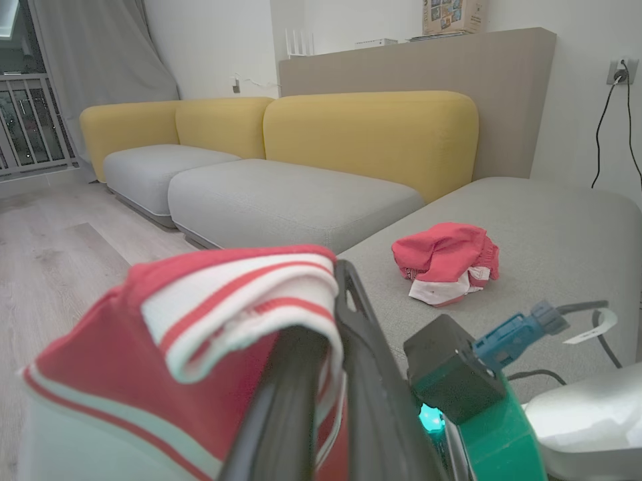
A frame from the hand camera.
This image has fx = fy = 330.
1. Is the grey-green seat seen at <536, 220> less than 1.6 m from the camera? (Y/N)
Y
2. Is the spot at <287, 109> less than 0.7 m from the camera? (Y/N)
N
3. Is the spot at <128, 81> less than 5 m from the camera? (Y/N)
Y
